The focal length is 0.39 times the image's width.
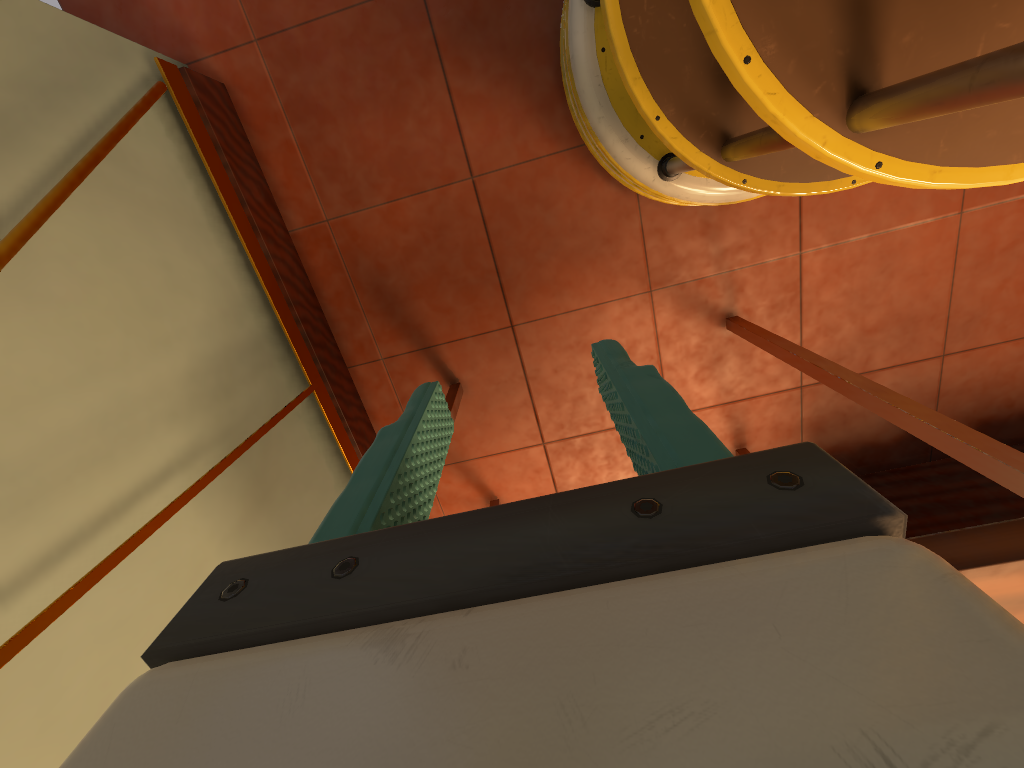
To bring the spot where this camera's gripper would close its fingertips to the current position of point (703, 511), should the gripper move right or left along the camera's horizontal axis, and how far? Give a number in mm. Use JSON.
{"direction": "right", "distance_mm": 25}

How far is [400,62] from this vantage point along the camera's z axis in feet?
2.925

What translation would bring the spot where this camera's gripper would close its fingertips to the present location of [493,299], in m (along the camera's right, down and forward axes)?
(-0.050, -0.216, 0.891)

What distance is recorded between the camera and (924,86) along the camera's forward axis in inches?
10.98

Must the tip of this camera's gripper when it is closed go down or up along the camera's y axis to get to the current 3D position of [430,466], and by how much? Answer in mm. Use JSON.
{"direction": "down", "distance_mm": 27}

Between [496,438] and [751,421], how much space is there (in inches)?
28.46

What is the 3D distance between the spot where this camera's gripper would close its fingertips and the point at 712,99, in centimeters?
56.1

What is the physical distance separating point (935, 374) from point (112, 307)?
1796 millimetres

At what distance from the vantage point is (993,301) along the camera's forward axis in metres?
1.063

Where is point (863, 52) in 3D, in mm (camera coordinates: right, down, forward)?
(272, -257, 329)

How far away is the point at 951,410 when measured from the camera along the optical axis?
117.8 cm

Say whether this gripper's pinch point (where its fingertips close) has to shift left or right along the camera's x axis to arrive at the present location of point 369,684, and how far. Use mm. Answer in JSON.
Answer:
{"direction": "left", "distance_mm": 20}

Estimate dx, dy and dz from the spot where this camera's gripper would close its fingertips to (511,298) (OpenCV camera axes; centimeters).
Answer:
(-0.5, -21.8, 89.0)

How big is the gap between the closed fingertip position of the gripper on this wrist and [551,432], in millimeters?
1049

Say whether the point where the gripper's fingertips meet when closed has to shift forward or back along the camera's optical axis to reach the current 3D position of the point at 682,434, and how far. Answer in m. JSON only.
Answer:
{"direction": "back", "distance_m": 0.086}

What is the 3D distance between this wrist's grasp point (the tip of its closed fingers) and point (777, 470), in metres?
0.126

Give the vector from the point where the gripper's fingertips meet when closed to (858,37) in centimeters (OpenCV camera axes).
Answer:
(26.2, -26.7, 14.0)

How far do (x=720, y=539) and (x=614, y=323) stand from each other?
1081 millimetres

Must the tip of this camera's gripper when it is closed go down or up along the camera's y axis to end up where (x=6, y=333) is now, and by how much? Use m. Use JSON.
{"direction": "up", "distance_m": 0.060}

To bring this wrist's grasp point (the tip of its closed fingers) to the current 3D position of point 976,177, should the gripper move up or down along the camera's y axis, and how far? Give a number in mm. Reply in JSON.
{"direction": "up", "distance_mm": 177}
